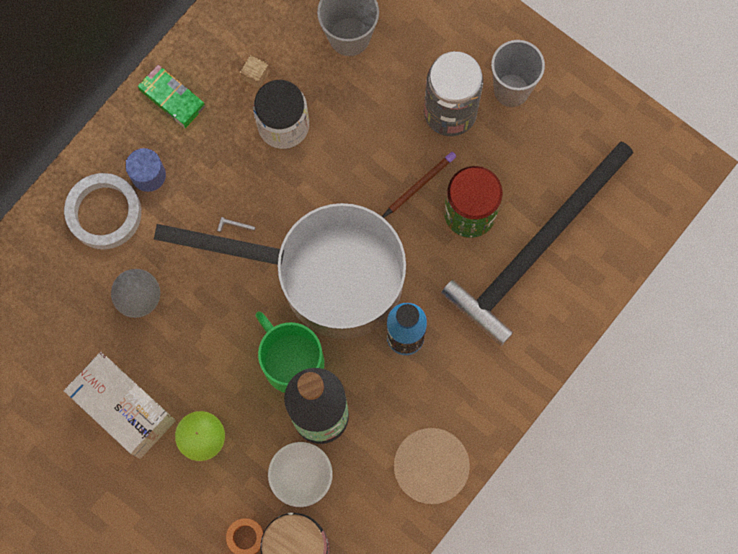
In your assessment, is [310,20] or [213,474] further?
[310,20]

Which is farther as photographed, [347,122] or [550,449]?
[550,449]

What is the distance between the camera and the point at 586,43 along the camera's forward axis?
2.79 metres

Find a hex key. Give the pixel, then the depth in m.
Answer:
[233, 223], 2.019 m

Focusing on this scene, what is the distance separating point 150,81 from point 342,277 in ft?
1.29

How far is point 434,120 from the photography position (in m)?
2.00

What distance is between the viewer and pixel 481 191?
6.294 feet

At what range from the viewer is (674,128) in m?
2.05

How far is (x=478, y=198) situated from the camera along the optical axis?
1.92 metres

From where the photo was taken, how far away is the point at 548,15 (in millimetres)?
2808

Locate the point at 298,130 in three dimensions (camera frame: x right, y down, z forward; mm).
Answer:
(-97, -202, 1995)

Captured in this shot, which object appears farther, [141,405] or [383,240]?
[383,240]

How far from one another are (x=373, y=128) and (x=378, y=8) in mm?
170

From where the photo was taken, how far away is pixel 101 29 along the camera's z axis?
76.40 inches

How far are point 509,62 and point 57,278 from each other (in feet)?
2.30

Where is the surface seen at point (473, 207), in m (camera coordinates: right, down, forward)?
(0.139, -0.092, 1.914)

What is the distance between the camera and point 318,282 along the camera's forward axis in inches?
78.83

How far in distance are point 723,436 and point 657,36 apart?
781mm
